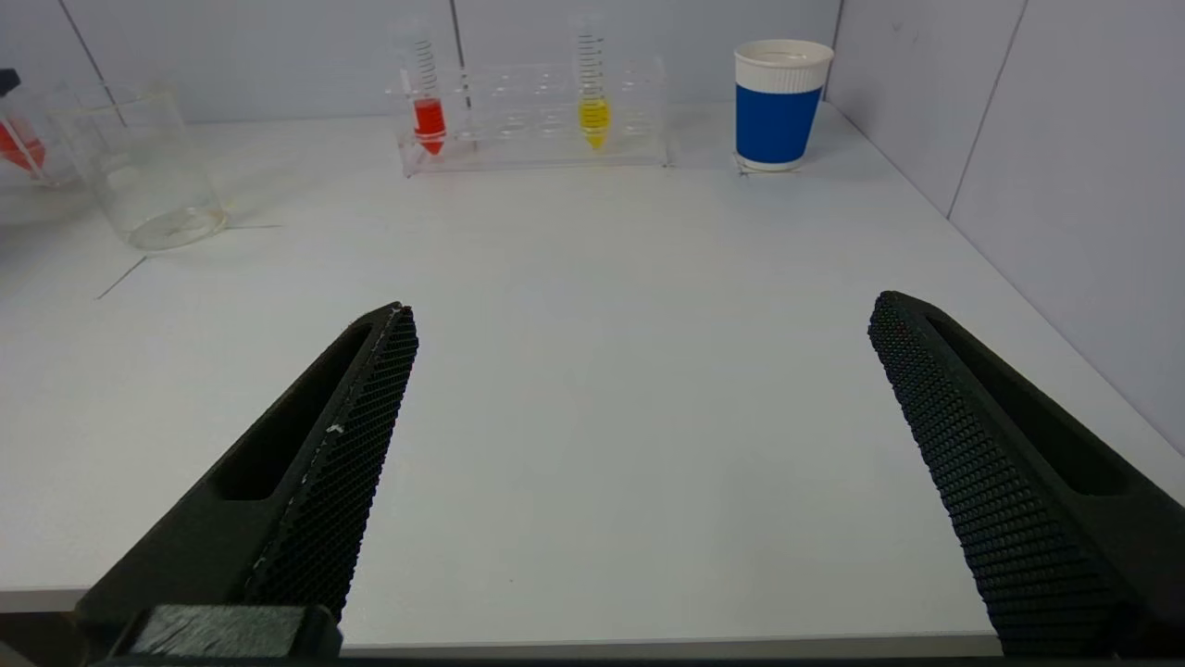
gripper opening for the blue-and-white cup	6 cm
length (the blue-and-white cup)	11 cm
